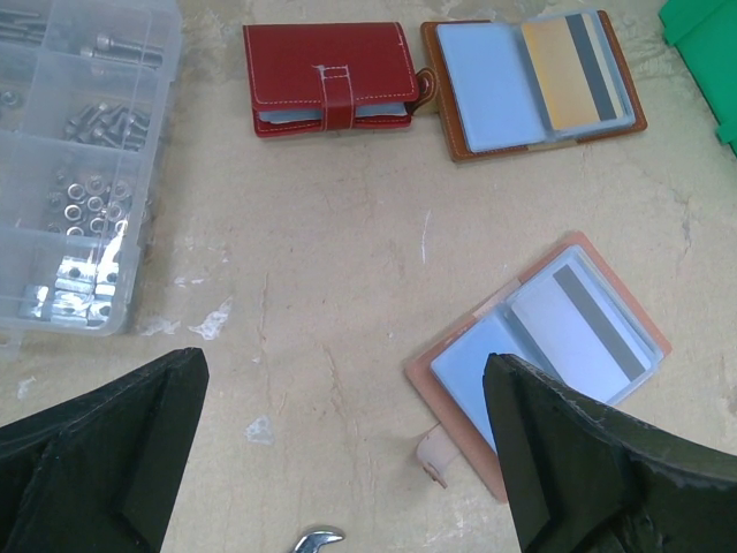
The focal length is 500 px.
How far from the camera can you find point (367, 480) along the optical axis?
0.970 ft

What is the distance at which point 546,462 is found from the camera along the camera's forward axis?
10.1 cm

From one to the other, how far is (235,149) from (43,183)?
11.1 cm

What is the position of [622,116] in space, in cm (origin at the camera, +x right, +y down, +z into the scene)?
(18.2, -11.4, 35.2)

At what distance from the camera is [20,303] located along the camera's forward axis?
0.809 feet

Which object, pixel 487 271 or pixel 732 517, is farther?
pixel 487 271

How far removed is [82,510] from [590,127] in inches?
14.41

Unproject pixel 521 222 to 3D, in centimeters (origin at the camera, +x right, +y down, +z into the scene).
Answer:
(10.7, -3.7, 34.5)

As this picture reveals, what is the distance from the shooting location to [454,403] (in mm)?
305

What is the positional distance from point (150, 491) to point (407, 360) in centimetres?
21.7

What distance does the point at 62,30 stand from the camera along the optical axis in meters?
0.28

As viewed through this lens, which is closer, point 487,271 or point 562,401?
point 562,401

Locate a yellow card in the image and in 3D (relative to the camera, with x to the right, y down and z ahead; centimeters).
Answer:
(564, 72), at (14.2, -14.7, 35.5)

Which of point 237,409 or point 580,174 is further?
point 580,174

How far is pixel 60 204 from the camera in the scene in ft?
0.86

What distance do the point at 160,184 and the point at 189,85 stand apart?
0.07 metres

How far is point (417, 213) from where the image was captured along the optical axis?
0.33 m

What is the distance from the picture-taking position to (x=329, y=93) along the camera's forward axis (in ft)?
0.99
